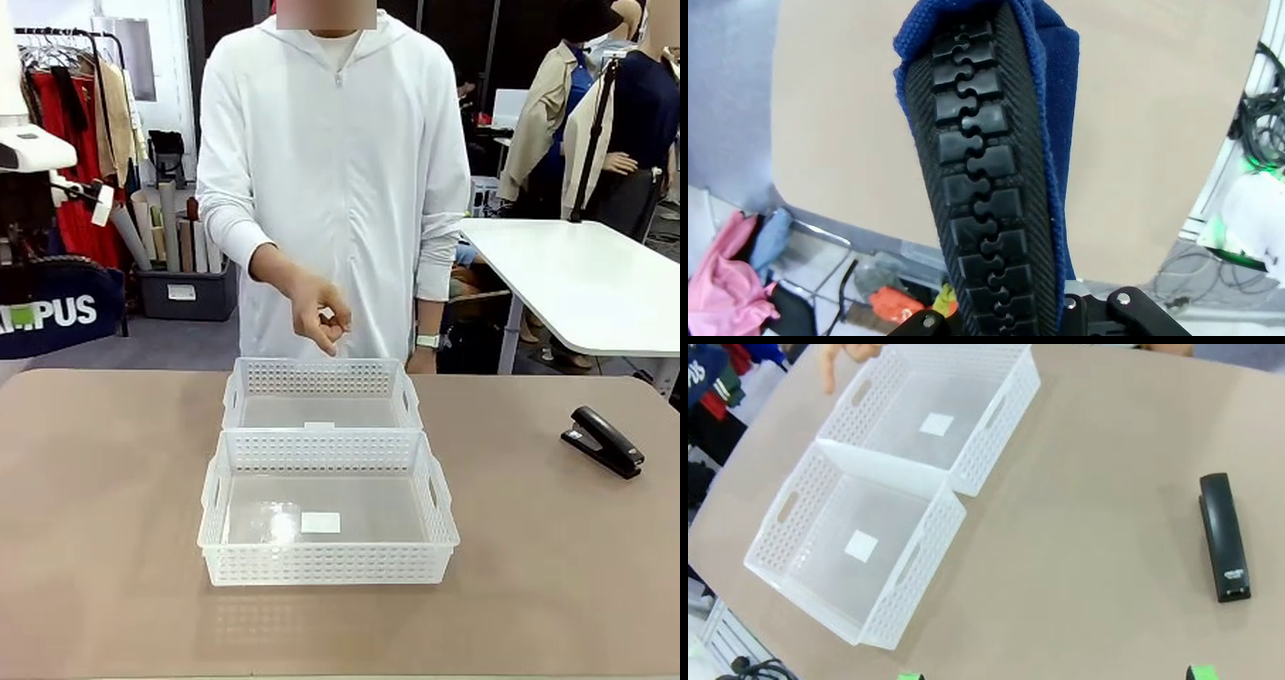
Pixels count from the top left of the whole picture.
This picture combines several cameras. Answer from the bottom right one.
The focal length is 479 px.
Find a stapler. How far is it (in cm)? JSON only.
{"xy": [1223, 538], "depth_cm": 42.0}
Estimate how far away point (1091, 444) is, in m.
0.567
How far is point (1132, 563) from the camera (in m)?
0.489
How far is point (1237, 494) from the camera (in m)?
0.480
